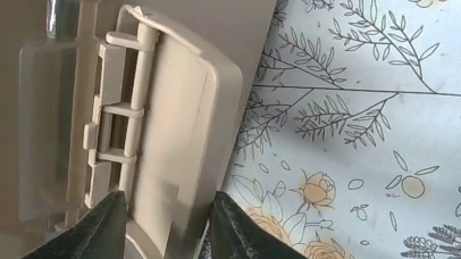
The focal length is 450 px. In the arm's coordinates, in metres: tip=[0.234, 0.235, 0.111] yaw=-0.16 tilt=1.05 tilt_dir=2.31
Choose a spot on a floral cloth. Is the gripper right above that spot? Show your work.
Floral cloth: pixel (383, 156)
Going straight down, the gripper lands at: (172, 200)
Offset right in the picture ~ 0.021 m
Offset up in the picture ~ 0.002 m
Picture right, in the arm's axes = (cos(yaw), sin(yaw)) = (cos(-0.16), sin(-0.16)) = (0.987, -0.159)
Picture up, in the arm's axes = (-sin(yaw), cos(yaw)) = (0.159, 0.987)
Move = offset right * picture right + offset up * picture up = 0.021 * (0.987, -0.159) + 0.002 * (0.159, 0.987) = (0.021, -0.001) m
Target = tip + move = (0.234, 0.235) + (0.021, -0.001) = (0.255, 0.234) m
Distance to move = sqrt(0.021**2 + (-0.001)**2) = 0.021 m
Lined up (within 0.02 m)? 0.021 >= 0.02, so no
